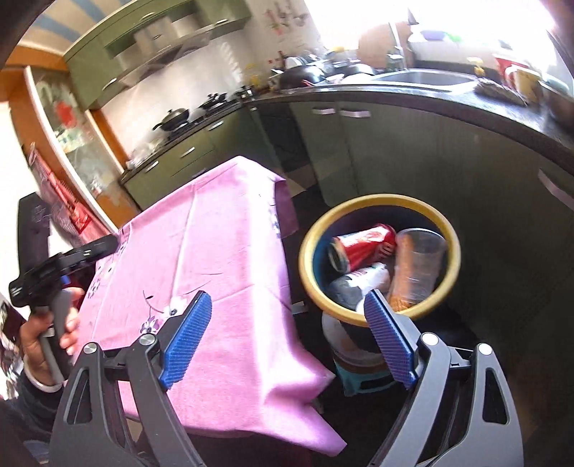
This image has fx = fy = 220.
Check whether the point at 250,106 lies at a greater depth than the point at 273,254.
yes
Along the viewing direction, how far away is the point at 319,186? Answer in a sentence.
Measured from the camera, the point at 319,186 is 4.3 feet away.
Kindly provide the distance between the point at 283,140 and the point at 250,106. Answer in a sentence.
The real-world distance between the point at 283,140 and the point at 250,106 is approximately 1.6 feet.
How far into the scene is the point at 260,116, counting from the camera? Answer in a sentence.
The range from the camera to the point at 260,116 is 4.8 feet.
i need the depth for the point at 179,248
Answer in a sentence.
The point at 179,248 lies at roughly 1.3 feet from the camera.
Depth-wise, the point at 332,195 or the point at 283,140: which comes first? Answer in a sentence.
Depth-wise, of the point at 332,195 and the point at 283,140, the nearer is the point at 332,195.
Next, the distance between the point at 319,186 and the point at 260,116. Answer in a sentence.
Measured in 3D, the distance from the point at 319,186 to the point at 260,116 is 2.4 feet.
